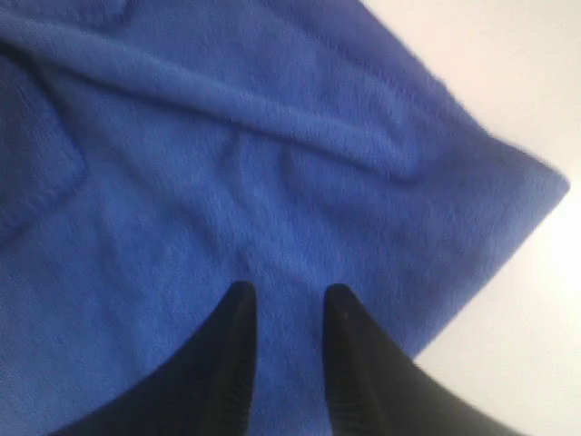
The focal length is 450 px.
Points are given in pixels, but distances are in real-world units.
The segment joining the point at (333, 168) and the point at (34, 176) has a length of 0.134 m.
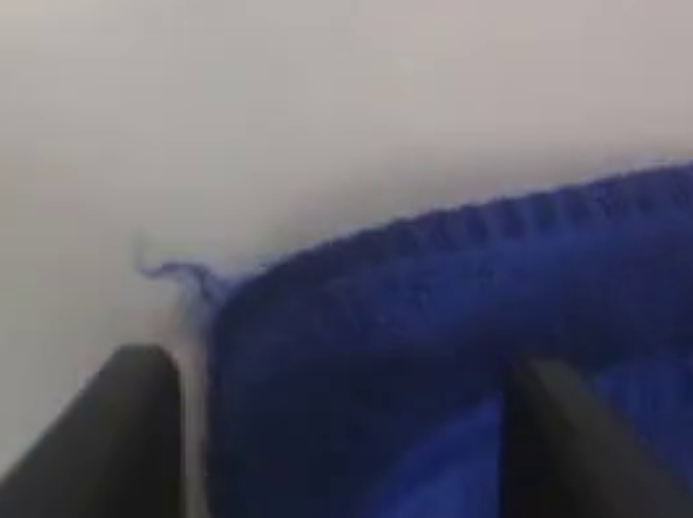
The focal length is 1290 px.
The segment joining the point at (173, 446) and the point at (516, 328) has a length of 0.060 m.
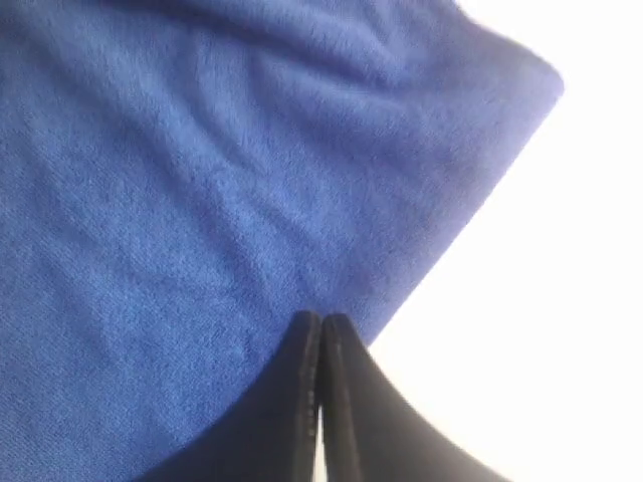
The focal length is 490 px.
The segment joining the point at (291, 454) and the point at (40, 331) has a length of 0.153 m.
